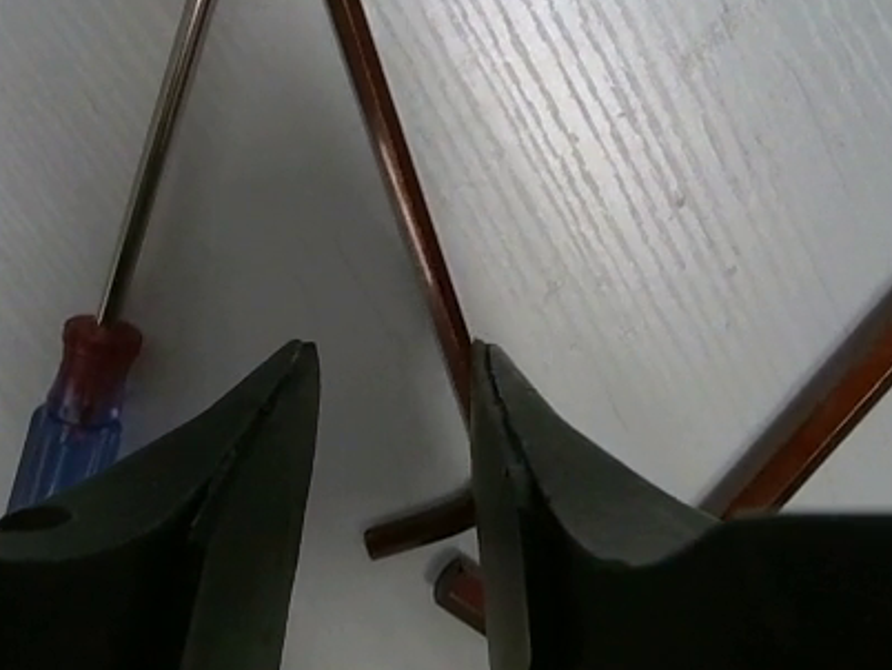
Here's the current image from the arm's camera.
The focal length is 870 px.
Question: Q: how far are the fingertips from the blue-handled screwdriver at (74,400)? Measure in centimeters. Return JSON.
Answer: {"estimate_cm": 6.5}

